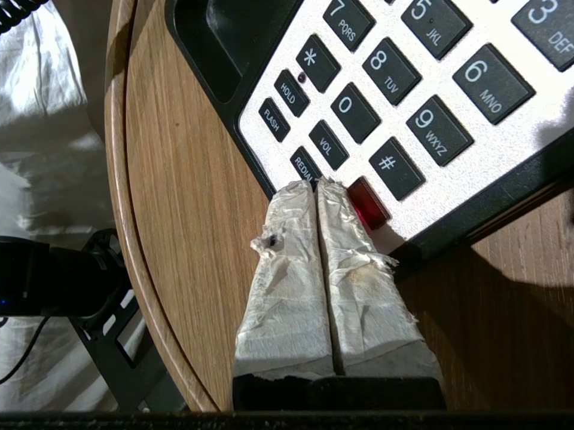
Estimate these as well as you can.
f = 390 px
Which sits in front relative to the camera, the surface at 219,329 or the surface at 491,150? surface at 491,150
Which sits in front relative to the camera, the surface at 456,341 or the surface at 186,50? surface at 456,341
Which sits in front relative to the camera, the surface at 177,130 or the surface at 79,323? surface at 177,130
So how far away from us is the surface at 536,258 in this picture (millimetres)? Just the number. 119
